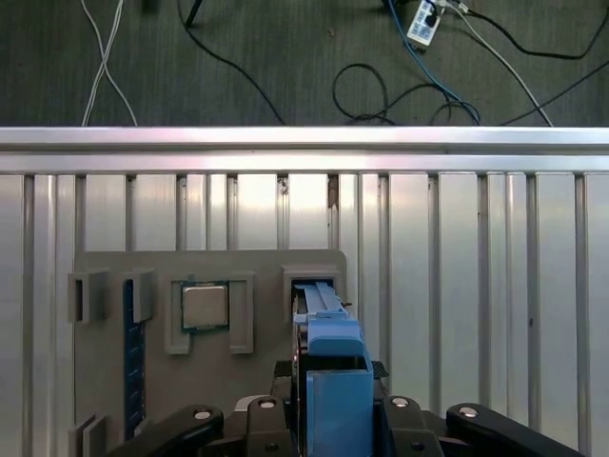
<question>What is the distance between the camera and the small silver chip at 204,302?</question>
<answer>278mm</answer>
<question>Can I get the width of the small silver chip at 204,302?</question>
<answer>32mm</answer>
